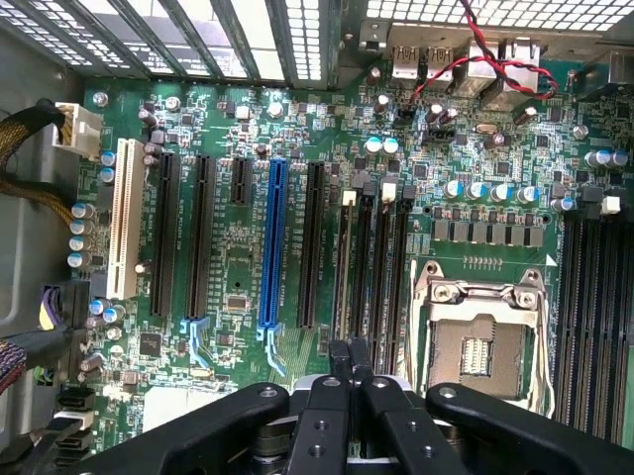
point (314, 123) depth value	218 mm
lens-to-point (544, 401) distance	211 mm
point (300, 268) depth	210 mm
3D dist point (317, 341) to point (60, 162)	173 mm
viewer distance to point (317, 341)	217 mm
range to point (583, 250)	212 mm
